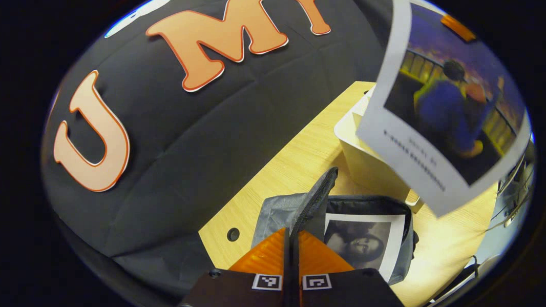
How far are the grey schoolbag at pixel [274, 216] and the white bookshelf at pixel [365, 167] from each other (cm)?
approximately 27.8 centimeters
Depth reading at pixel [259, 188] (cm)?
approximately 57.0 centimeters
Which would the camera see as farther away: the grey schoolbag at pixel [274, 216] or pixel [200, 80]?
the grey schoolbag at pixel [274, 216]
